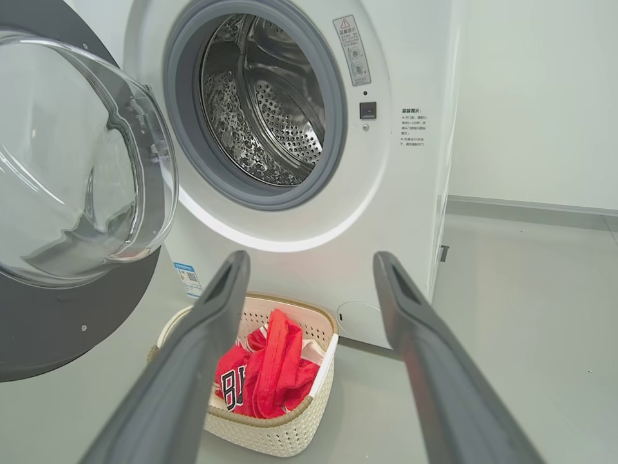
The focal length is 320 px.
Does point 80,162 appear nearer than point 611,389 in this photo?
Yes

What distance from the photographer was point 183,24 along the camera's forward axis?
502 millimetres

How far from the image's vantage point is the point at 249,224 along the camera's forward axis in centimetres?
59.2

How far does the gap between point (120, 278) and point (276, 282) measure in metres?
0.290

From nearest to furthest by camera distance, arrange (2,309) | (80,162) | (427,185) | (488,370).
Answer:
(2,309)
(80,162)
(427,185)
(488,370)

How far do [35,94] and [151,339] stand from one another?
0.585m

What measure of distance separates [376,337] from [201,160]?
1.554 ft

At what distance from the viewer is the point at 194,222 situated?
62.8 centimetres

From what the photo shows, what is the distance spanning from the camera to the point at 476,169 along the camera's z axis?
97.8cm

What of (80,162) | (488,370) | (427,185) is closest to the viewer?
(80,162)

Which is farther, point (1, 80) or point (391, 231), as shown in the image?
point (391, 231)

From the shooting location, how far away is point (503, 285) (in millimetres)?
727

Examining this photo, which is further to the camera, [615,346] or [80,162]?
[615,346]

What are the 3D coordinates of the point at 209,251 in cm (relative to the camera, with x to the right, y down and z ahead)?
(-21.0, 4.1, 65.4)

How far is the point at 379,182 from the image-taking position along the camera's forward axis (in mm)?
445

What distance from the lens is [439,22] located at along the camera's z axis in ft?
1.134

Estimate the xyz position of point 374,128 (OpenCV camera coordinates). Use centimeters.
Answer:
(8.6, -13.5, 42.7)

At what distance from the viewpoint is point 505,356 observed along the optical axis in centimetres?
55.7

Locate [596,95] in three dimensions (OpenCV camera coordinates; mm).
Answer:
(721, -344, 801)

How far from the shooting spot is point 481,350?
1.888ft

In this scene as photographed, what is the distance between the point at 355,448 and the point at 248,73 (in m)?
0.892

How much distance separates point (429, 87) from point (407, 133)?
53 millimetres

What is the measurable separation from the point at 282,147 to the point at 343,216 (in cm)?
50.4
